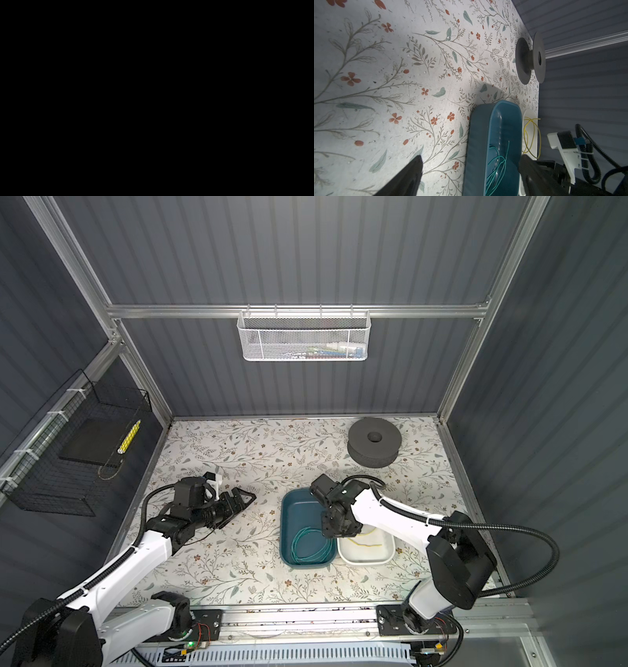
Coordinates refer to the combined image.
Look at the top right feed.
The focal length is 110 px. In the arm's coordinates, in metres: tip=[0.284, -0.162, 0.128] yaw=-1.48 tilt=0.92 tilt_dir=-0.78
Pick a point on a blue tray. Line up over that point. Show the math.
Blue tray: at (480, 135)
Where the gripper would land: (417, 136)
Offset right in the picture ≈ 0.102 m
Offset up in the picture ≈ -0.009 m
Picture right, in the arm's axes = (cos(yaw), sin(yaw)) = (cos(-1.48), sin(-1.48)) = (0.091, -0.996)
Picture up, in the arm's axes = (-sin(yaw), cos(yaw)) = (0.996, 0.091)
Move = offset right * picture right + offset up * picture up = 0.102 * (0.091, -0.996) + (-0.009) * (0.996, 0.091) = (0.000, -0.102) m
New position = tip + move = (0.284, -0.162) + (0.000, -0.102) = (0.284, -0.264) m
Length of the move = sqrt(0.000^2 + (-0.102)^2) = 0.102 m
Lined up before the move (within 0.02 m)? 0.102 >= 0.02, so no
